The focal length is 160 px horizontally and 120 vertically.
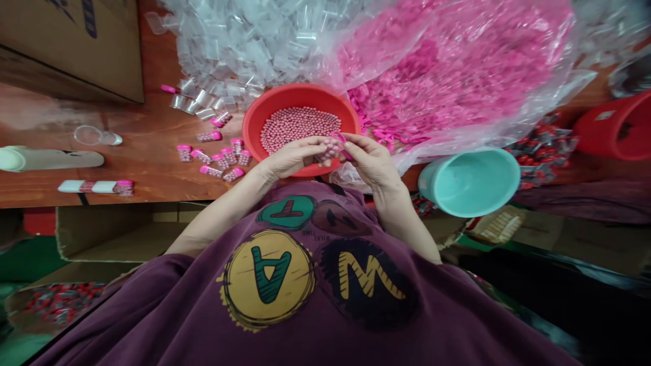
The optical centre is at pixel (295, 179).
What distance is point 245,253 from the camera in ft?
0.49

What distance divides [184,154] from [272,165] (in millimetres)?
427

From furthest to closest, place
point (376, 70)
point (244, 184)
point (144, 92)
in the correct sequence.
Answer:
point (144, 92) → point (376, 70) → point (244, 184)

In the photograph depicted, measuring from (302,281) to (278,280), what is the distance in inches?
0.82

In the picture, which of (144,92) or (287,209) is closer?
(287,209)

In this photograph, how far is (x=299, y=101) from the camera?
48.2 cm

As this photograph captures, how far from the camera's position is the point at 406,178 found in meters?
0.64

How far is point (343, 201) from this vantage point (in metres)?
0.29

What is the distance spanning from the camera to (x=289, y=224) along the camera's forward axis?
0.632 ft

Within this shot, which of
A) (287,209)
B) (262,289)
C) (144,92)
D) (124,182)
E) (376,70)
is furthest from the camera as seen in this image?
(124,182)

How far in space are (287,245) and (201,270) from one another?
0.08m

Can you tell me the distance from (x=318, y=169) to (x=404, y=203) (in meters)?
0.28

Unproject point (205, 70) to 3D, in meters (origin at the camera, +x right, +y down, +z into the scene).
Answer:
(-0.255, -0.410, 0.454)

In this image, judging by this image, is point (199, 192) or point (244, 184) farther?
point (199, 192)

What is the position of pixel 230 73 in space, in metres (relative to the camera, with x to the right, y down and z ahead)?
(-0.200, -0.436, 0.493)

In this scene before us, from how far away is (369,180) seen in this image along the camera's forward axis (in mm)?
292

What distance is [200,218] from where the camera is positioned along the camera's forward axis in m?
0.28

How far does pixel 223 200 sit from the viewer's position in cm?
28.0

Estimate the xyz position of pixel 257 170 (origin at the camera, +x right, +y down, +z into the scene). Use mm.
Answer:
(-67, -23, 280)

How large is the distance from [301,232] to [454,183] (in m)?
0.80

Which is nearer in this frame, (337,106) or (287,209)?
(287,209)

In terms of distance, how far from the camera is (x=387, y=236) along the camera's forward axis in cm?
22.2

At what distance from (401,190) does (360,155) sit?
0.344 ft
